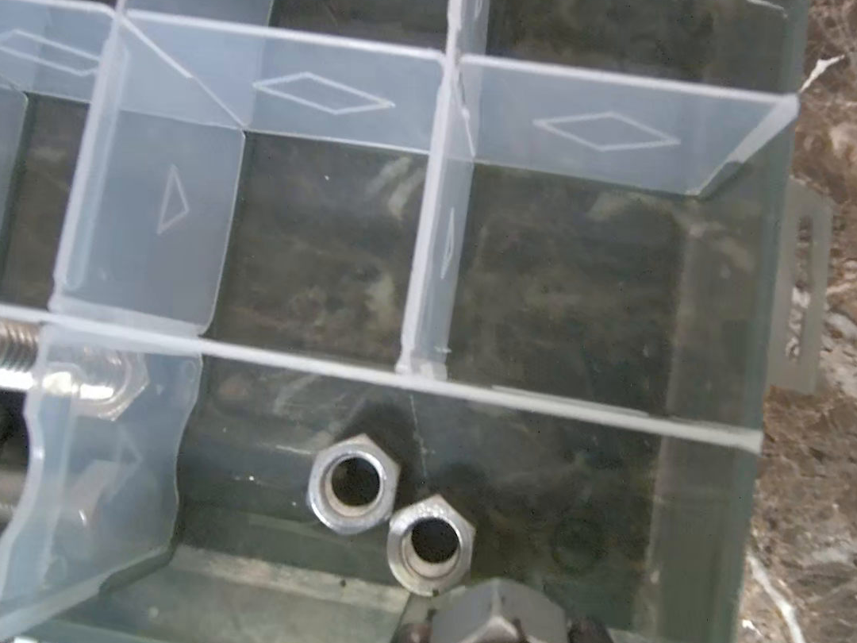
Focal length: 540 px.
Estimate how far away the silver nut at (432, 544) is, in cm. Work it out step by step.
Real size ≈ 2.5 cm
Endpoints: (389, 567), (472, 525)
Size in the image = √((472 − 389)² + (567 − 525)²) = 93 px
Depth = focal length × real size / size in the image = 540 × 2.5 / 93 = 14.5 cm
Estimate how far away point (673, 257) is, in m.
0.164
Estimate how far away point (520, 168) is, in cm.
16.5
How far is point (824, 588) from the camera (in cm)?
15.7
